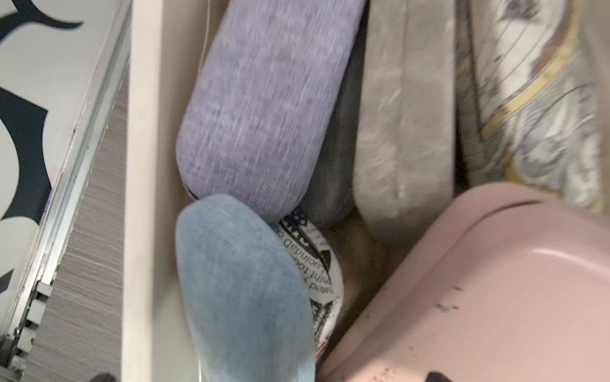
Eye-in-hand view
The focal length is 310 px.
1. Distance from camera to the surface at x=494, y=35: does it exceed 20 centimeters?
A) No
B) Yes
A) No
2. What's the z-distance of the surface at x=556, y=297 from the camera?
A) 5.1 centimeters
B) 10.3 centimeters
B) 10.3 centimeters
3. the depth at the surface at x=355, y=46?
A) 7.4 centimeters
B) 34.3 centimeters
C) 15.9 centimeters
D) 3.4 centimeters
C) 15.9 centimeters
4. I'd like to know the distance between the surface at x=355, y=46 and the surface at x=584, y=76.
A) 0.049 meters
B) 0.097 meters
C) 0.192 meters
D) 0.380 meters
B) 0.097 meters
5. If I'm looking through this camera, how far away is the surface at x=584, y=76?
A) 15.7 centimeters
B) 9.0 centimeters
A) 15.7 centimeters
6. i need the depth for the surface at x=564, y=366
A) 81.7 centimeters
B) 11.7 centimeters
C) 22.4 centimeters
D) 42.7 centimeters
B) 11.7 centimeters
